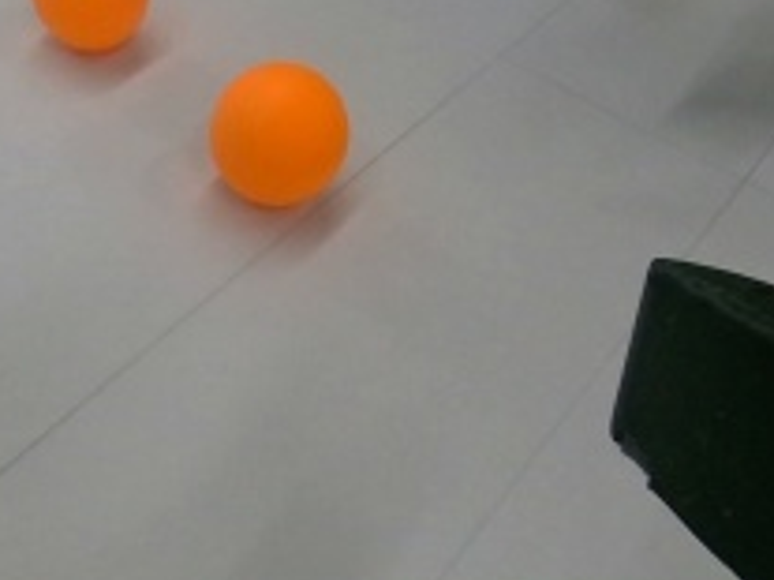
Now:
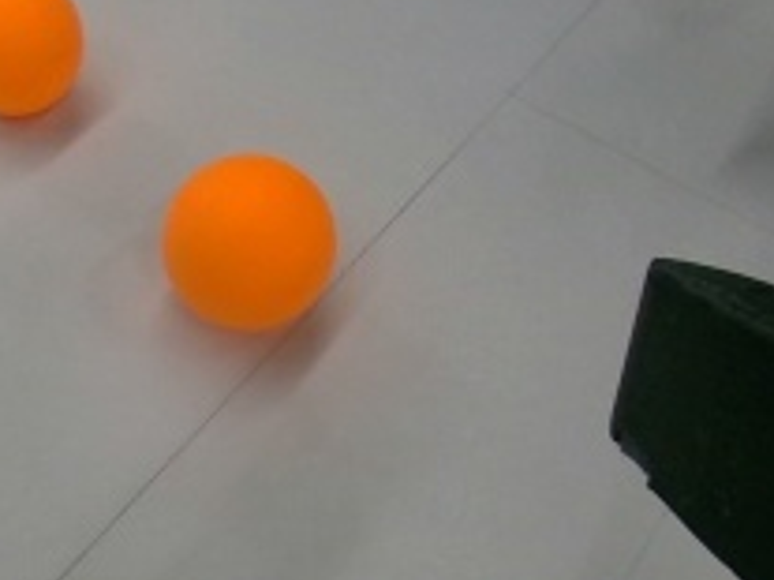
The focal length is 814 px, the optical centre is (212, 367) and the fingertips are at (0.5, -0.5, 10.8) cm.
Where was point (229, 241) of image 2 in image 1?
[263, 121]
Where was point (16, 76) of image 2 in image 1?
[94, 17]
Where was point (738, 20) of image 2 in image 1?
[693, 8]
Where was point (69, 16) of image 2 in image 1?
out of view
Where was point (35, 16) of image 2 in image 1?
out of view
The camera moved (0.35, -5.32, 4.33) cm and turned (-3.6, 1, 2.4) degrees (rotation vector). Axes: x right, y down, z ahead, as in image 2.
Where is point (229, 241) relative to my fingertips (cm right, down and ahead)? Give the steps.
In image 1: (263, 121)
Lens distortion: small
Without the rotation = (263, 121) rotated by (3.6, -1, -2.4) degrees = (238, 63)
Parallax in y = 63 − 241 = -178 px
Pixels from centre = 63 − 367 = -304 px
Depth = (focal length × move down − pixels from centre × move ahead) ÷ parallax = (814 × (-5.32) − (-304) × 4.33) ÷ (-178) = (-4330.48 − (-1316.32)) ÷ (-178) = -3014.16 ÷ (-178) = 16.9 cm
Right of the camera = (x − centre x) × depth ÷ focal length = (229 − 212) × 16.9 ÷ 814 = 0.4 cm
Down from the camera = (y − centre y) × depth ÷ focal length = (241 − 367) × 16.9 ÷ 814 = -2.6 cm
From the fingertips = (right, down, depth) − fingertips = (0.4, -2.6, 16.9) − (0.5, -0.5, 10.8) = (-0.1, -2.1, 6.1) cm
If I closed now, would that point be between the fingertips? no
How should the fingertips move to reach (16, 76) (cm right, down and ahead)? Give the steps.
In image 1: (94, 17)
Lens distortion: small
Without the rotation = (94, 17) rotated by (3.6, -1, -2.4) degrees = (60, -41)
Parallax in y = -41 − 76 = -117 px
Pixels from centre = -41 − 367 = -408 px
Depth = (focal length × move down − pixels from centre × move ahead) ÷ parallax = (814 × (-5.32) − (-408) × 4.33) ÷ (-117) = (-4330.48 − (-1766.64)) ÷ (-117) = -2563.84 ÷ (-117) = 21.9 cm
Right of the camera = (x − centre x) × depth ÷ focal length = (16 − 212) × 21.9 ÷ 814 = -5.3 cm
Down from the camera = (y − centre y) × depth ÷ focal length = (76 − 367) × 21.9 ÷ 814 = -7.8 cm
From the fingertips = (right, down, depth) − fingertips = (-5.3, -7.8, 21.9) − (0.5, -0.5, 10.8) = (-5.8, -7.3, 11.1) cm
If I closed now, would that point be between the fingertips? no
